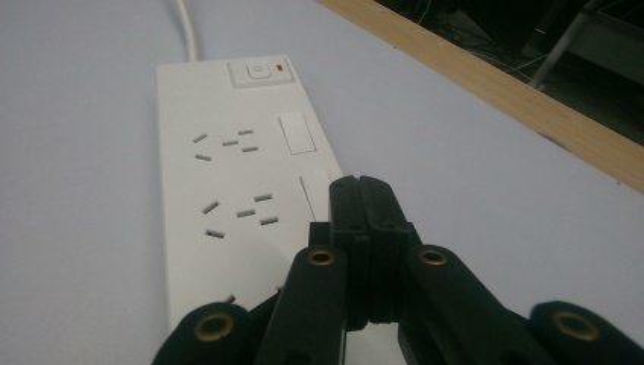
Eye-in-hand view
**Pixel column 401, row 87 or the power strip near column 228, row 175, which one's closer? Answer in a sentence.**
Between the power strip near column 228, row 175 and pixel column 401, row 87, the one more in the foreground is the power strip near column 228, row 175.

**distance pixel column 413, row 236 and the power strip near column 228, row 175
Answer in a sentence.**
From pixel column 413, row 236 to the power strip near column 228, row 175 it is 0.105 meters.

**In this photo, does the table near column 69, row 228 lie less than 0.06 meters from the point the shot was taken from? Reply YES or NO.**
NO.

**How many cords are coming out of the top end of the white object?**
Just one

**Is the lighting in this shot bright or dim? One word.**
Dim

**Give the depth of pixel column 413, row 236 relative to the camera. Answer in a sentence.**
The camera sees pixel column 413, row 236 at a depth of 0.079 meters.

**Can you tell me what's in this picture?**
A black gripper is held over a white power strip lying on a pale tabletop with a wood-coloured edge.

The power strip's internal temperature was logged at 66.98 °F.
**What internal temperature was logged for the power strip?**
66.98 °F

